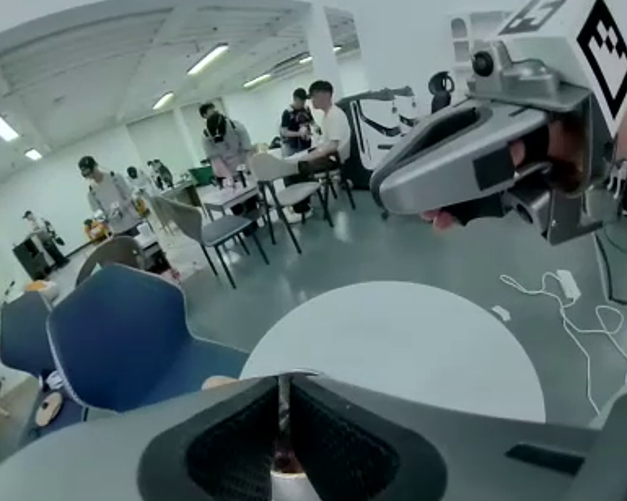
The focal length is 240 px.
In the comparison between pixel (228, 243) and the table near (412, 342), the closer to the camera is the table near (412, 342).
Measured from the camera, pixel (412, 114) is 11.1 ft away.
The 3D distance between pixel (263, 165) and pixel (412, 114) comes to 8.4 ft.
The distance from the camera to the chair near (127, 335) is 2.1 ft.
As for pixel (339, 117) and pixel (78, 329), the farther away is pixel (339, 117).
